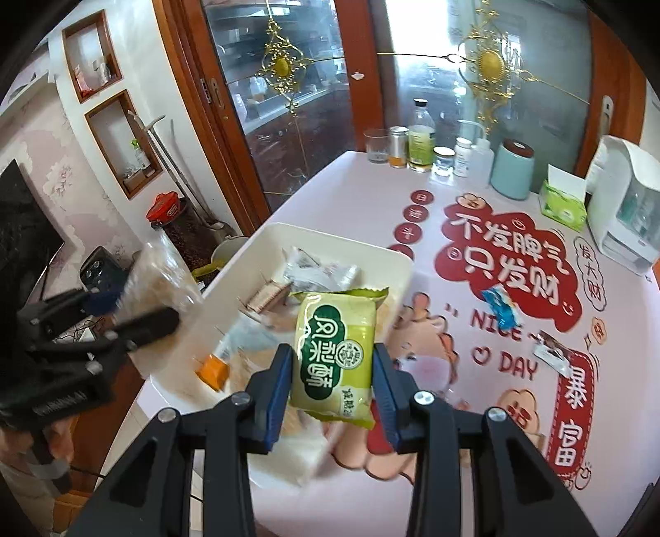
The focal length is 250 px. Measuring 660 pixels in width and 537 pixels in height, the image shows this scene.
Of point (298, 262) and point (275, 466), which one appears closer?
point (275, 466)

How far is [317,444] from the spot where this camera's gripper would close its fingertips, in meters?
0.210

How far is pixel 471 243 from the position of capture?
1.390 ft

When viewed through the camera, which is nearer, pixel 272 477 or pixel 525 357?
pixel 272 477

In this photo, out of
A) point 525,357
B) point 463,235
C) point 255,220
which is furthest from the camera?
point 255,220

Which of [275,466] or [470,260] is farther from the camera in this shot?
[470,260]

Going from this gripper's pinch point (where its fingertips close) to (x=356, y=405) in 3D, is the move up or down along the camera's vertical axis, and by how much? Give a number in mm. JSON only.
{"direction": "down", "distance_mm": 20}

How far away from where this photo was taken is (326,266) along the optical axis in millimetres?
375

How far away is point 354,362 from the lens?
0.367ft

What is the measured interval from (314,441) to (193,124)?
4.190 ft

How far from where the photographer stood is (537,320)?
30.6cm

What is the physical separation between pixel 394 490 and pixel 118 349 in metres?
0.303

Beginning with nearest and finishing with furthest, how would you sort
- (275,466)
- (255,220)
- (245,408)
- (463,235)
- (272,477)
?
(245,408) → (272,477) → (275,466) → (463,235) → (255,220)

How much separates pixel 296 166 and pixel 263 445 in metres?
1.050

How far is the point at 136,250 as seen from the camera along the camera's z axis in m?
1.186

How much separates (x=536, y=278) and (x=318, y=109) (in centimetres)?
79.5

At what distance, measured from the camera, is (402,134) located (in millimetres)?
549

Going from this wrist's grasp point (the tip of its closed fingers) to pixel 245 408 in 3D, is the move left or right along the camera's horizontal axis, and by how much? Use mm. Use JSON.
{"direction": "left", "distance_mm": 30}

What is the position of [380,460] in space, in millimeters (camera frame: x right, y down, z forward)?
(58, 209, 243)

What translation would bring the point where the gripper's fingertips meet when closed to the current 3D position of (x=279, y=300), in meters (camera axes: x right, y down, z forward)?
(-0.078, -0.013, 0.240)

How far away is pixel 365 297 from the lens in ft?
0.397

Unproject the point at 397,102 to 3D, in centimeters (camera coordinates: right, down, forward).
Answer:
(18.6, -51.4, 55.9)

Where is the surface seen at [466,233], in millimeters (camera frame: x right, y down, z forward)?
(268, -100, 440)

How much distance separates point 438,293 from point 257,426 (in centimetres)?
35.8

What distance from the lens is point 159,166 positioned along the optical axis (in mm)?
1109

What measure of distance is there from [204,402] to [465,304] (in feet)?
1.392

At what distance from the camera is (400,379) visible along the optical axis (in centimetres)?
9.1
